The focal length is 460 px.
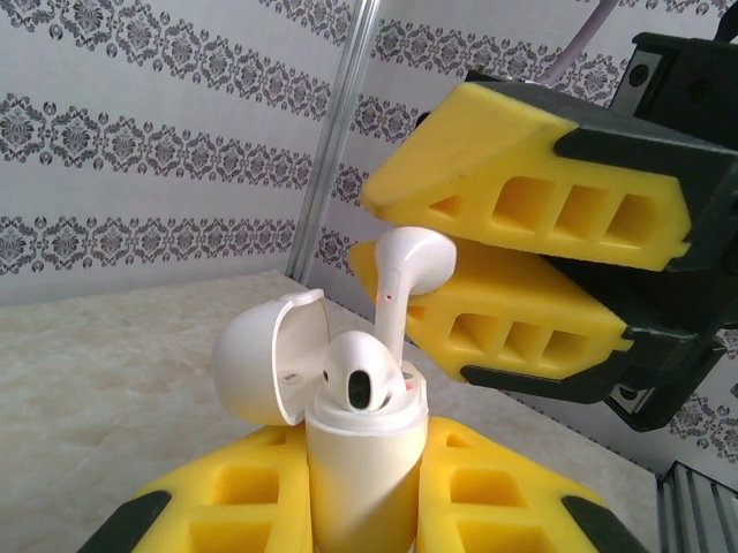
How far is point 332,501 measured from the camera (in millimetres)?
71

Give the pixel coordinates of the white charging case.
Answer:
(361, 484)

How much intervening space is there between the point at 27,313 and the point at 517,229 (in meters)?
0.603

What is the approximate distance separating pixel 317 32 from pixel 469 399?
64.8 cm

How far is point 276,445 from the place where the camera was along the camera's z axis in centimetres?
7.7

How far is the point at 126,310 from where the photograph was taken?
0.595 m

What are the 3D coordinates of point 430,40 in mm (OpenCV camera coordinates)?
(119, -412, 775)

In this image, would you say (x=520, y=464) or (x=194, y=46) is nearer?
(x=520, y=464)

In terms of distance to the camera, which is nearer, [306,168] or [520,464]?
[520,464]

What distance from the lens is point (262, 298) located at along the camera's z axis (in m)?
0.767

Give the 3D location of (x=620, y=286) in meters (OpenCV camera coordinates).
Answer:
(0.072, 0.002, 0.124)

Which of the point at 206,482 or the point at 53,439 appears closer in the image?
the point at 206,482

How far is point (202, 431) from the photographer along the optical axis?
0.430 meters

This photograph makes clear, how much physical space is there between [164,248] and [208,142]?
174 millimetres

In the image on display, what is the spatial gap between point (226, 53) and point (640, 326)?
69.1 centimetres

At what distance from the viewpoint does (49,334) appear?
498 millimetres

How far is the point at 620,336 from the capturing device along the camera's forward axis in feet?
0.341

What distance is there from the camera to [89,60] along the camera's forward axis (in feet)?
1.676
